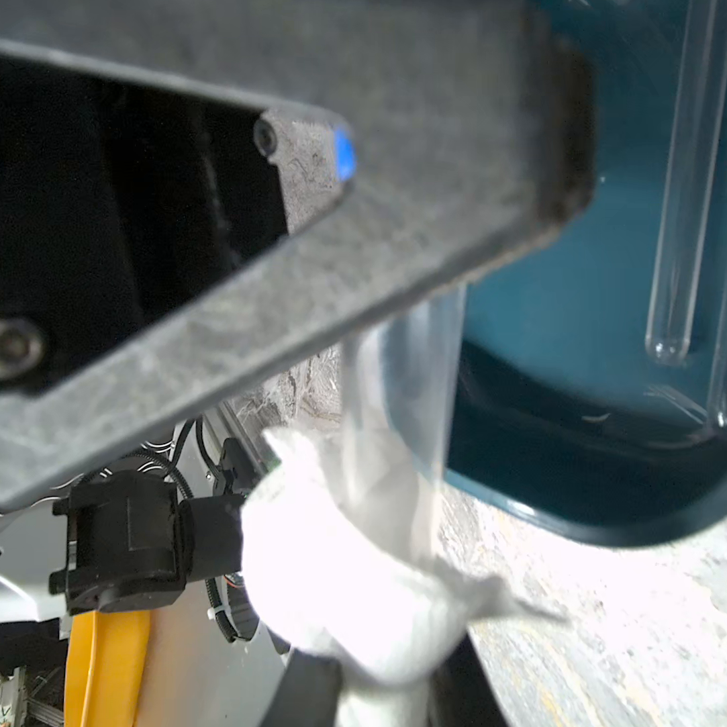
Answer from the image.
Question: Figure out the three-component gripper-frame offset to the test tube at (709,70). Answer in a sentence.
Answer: The move is 11 cm to the right, 10 cm up and 13 cm forward.

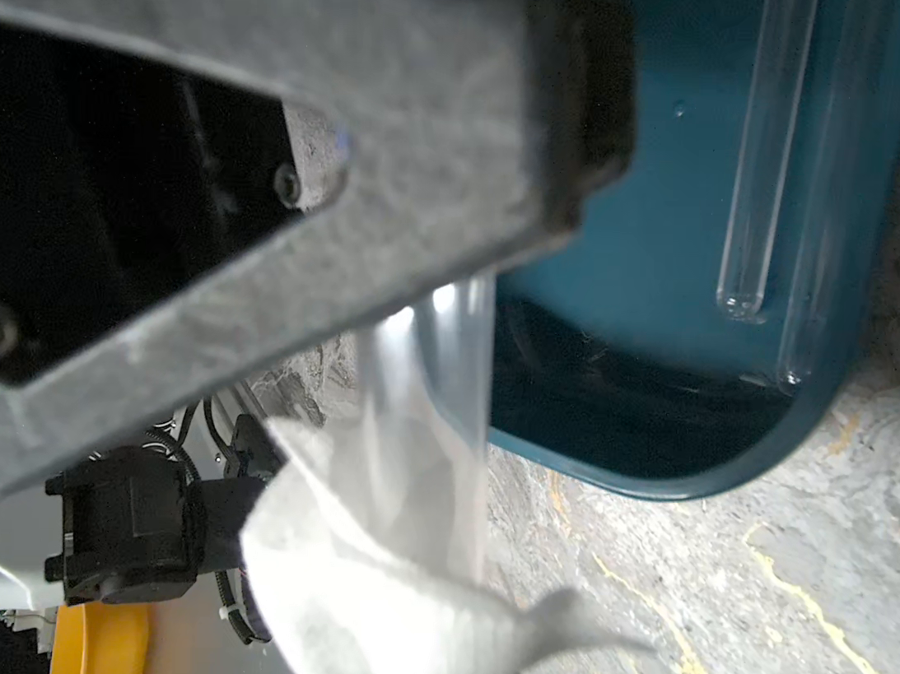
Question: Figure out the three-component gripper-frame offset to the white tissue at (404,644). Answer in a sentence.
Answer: The move is 0 cm to the left, 2 cm up and 1 cm back.

